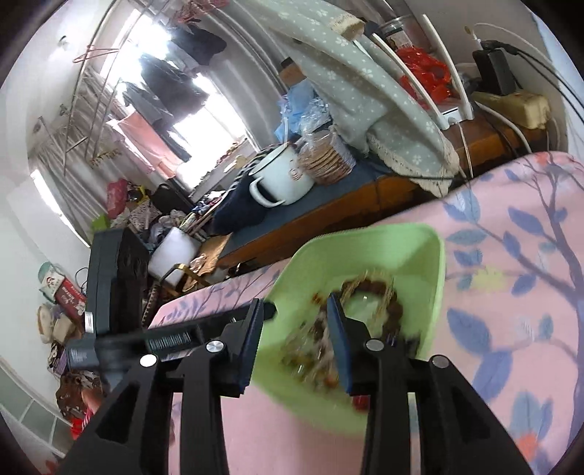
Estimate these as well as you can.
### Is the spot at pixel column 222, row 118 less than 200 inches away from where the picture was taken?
yes

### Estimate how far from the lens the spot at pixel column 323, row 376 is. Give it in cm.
17.1 centimeters

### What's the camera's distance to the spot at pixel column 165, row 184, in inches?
76.1 inches

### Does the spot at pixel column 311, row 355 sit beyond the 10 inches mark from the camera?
no

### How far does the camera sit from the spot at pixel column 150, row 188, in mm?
2117 millimeters

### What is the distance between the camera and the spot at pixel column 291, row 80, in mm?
1002 millimeters

